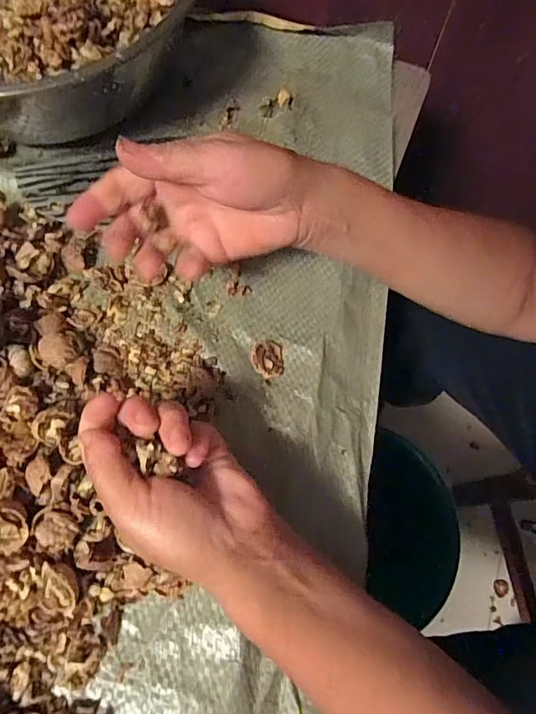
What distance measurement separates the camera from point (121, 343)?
13.48 inches

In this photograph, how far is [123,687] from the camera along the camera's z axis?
0.264m

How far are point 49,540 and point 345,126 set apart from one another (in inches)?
17.00

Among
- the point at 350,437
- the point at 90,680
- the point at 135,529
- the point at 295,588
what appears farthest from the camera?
the point at 350,437

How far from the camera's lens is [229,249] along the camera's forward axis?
0.965 feet

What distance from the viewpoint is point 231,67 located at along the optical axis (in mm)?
454

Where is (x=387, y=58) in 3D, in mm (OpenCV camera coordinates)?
(124, -310, 463)

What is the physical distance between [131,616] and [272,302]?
9.46 inches

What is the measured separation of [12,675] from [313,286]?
12.79 inches

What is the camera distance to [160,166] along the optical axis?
236mm

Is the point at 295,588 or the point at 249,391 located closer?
the point at 295,588

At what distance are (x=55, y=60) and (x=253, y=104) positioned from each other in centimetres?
17.7

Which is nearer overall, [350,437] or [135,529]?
[135,529]

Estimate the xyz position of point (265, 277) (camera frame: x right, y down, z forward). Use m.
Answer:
(-0.002, -0.066, 0.371)

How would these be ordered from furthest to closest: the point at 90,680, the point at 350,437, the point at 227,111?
the point at 227,111 → the point at 350,437 → the point at 90,680

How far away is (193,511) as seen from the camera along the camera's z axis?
0.717ft

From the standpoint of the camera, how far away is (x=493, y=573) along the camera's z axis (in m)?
0.821

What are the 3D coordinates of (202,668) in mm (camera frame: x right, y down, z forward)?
(-39, 186, 266)

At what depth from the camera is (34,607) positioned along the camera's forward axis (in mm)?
271

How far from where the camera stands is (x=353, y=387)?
352mm

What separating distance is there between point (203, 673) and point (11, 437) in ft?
0.620

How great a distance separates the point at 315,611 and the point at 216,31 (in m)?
0.523

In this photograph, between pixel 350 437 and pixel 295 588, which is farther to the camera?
pixel 350 437
